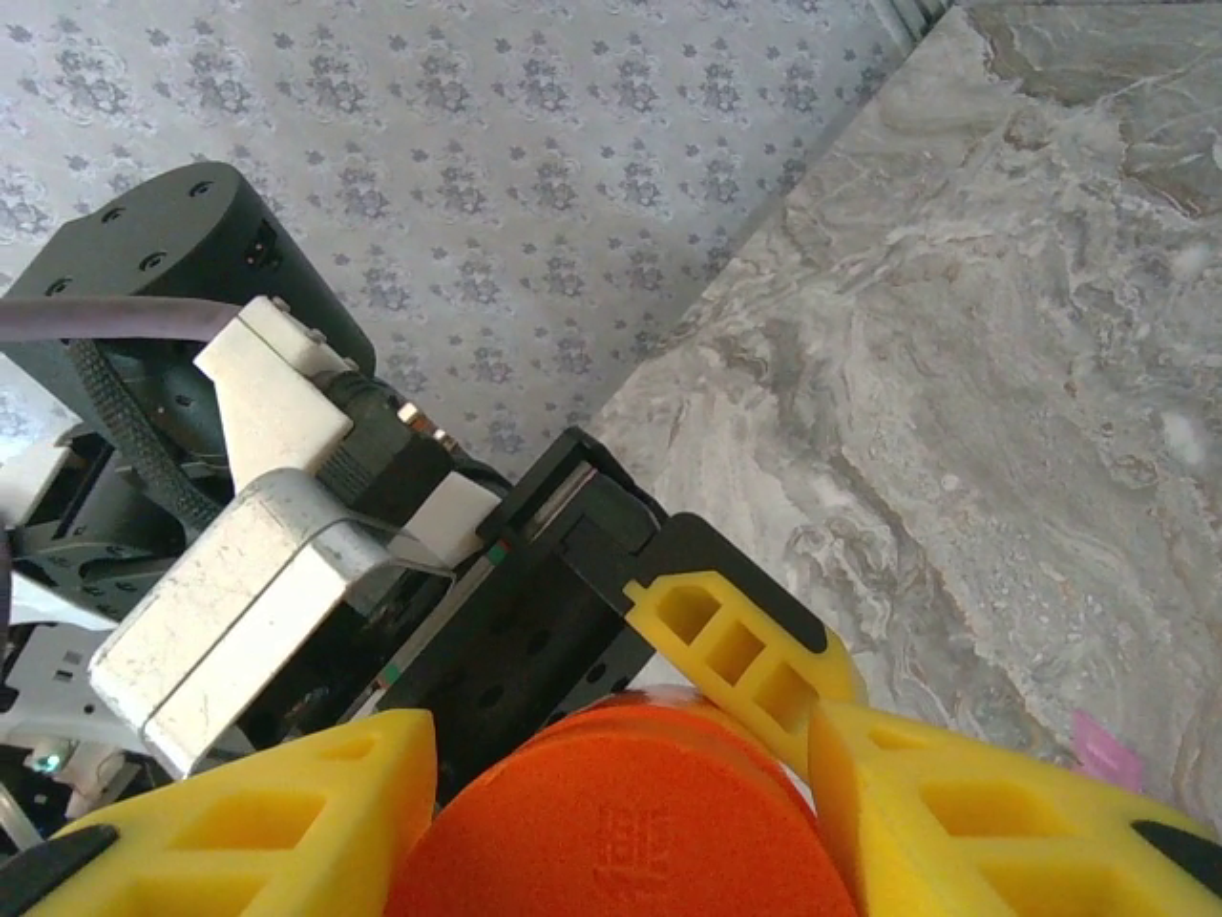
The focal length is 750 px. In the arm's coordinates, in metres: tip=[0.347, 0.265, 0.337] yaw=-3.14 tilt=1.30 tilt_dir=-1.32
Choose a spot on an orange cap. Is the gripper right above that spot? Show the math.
Orange cap: at (634, 810)
Where the gripper would land: (622, 741)
Error right in the picture ≈ 0.010 m
Error up in the picture ≈ -0.012 m
Picture right, in the arm's axes = (cos(yaw), sin(yaw)) = (cos(-3.14), sin(-3.14)) = (-1.000, -0.002)
Picture up, in the arm's axes = (-sin(yaw), cos(yaw)) = (0.002, -1.000)
Move = error right · picture right + error up · picture up = 0.010 · (-1.000, -0.002) + (-0.012) · (0.002, -1.000) = (-0.010, 0.012) m
Target = tip + move = (0.347, 0.265) + (-0.010, 0.012) = (0.337, 0.277) m
Distance to move = √((-0.010)² + 0.012²) = 0.016 m
Lined up (within 0.02 m)? 0.016 < 0.02, so yes
